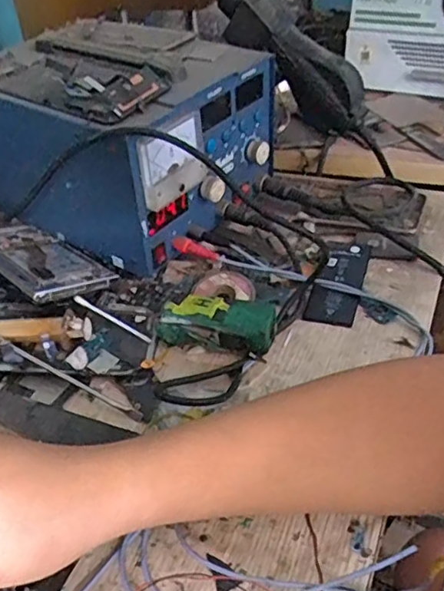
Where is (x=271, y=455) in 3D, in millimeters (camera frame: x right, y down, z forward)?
(26, 83, 311)

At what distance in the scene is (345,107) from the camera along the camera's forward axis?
0.559m

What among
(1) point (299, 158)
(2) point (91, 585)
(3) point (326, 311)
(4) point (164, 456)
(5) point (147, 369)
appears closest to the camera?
(4) point (164, 456)

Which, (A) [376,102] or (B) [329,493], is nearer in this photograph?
(B) [329,493]

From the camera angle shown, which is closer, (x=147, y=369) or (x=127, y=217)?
(x=147, y=369)

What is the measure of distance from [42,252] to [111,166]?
0.116 m

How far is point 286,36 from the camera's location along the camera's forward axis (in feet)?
1.843

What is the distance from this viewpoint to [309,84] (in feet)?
1.859

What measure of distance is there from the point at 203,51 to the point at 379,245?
0.744ft

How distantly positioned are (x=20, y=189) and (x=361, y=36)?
1.559 feet

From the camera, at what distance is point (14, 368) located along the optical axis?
447 millimetres

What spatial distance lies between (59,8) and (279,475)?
68.2 centimetres

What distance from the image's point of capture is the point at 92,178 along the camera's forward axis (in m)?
0.486

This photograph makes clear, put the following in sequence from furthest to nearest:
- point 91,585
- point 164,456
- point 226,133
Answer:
point 226,133 → point 91,585 → point 164,456

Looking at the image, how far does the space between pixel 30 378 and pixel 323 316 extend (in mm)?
229

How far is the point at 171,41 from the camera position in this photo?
56.8 centimetres

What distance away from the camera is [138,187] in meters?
0.472

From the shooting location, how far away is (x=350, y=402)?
0.328m

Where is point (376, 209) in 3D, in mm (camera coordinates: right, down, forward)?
(143, -79, 580)

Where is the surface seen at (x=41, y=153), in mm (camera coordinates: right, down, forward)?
(-151, -117, 518)

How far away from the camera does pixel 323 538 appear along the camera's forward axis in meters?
0.346

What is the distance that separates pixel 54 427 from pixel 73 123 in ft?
0.744

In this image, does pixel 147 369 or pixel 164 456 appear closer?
pixel 164 456
